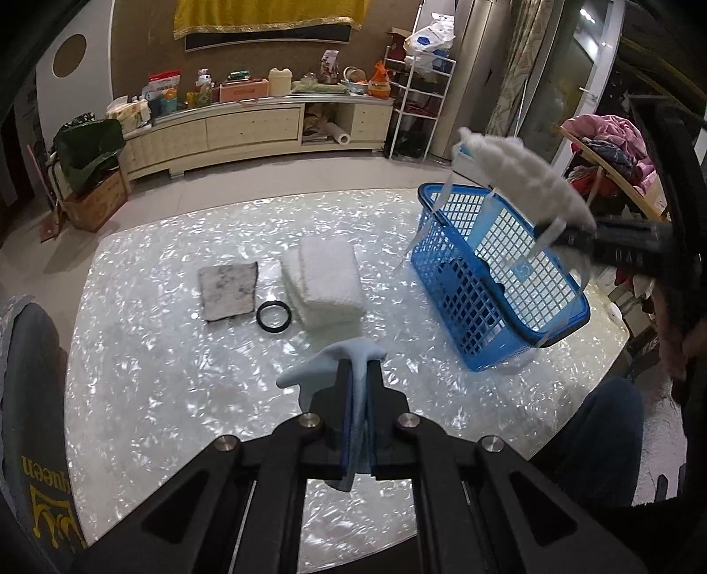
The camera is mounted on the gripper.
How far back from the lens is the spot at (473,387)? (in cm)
In this image, the depth of the spot at (473,387) is roughly 30.8 cm.
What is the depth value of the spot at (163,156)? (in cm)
Along the camera's viewing axis, the spot at (163,156) is 103.7 cm out.
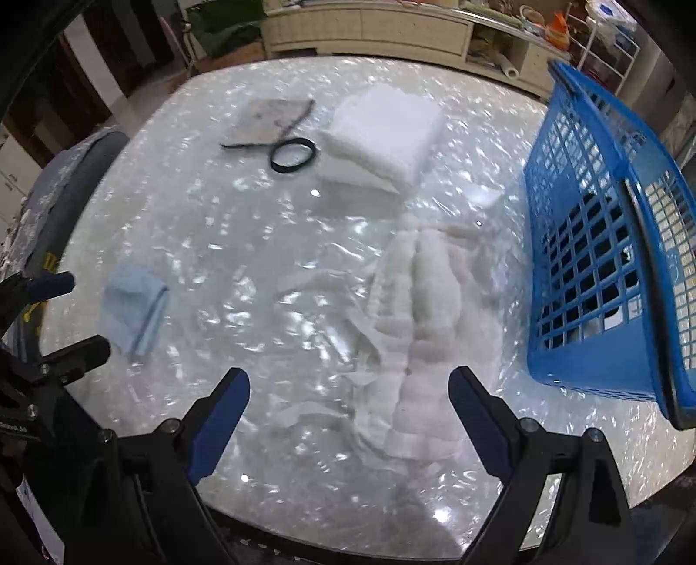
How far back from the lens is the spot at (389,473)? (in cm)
In this image, the depth of the spot at (389,473) is roughly 13.0 cm.
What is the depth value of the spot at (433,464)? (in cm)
Along the camera's viewing axis, the spot at (433,464) is 13.0 cm out.
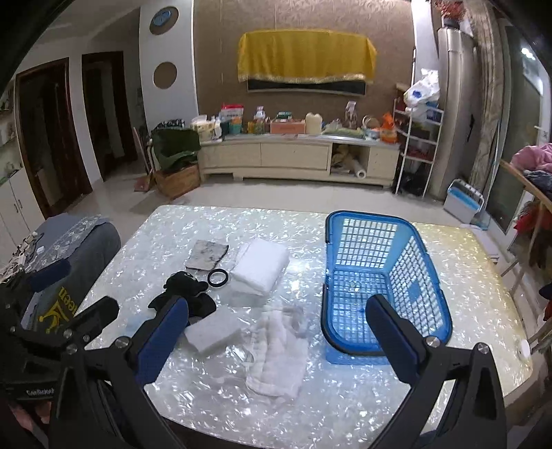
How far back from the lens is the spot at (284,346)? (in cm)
In this image, the depth of the spot at (284,346) is roughly 28.6 cm.
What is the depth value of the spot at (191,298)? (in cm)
Along the camera's viewing axis, the spot at (191,298) is 34.4 cm out.
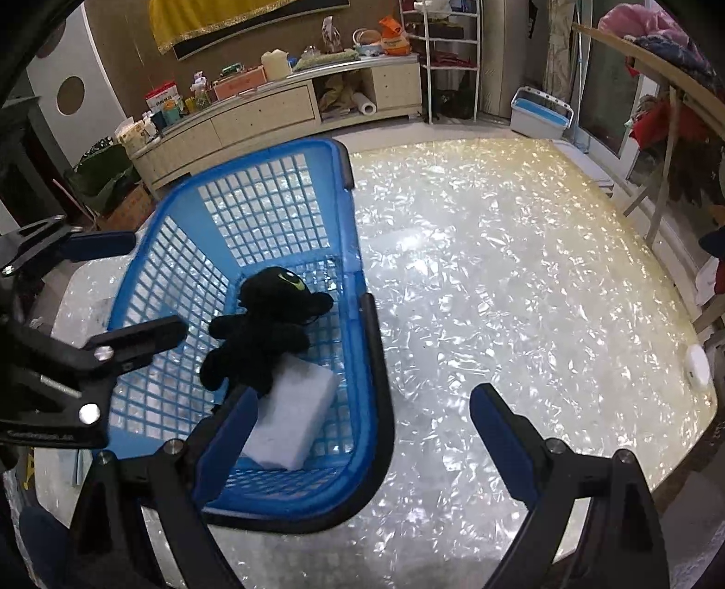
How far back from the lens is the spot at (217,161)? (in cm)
In this image, the depth of the spot at (217,161) is roughly 130.9 cm.
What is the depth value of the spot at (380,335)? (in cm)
Along the camera's viewing axis, the spot at (380,335) is 10.8 cm out.
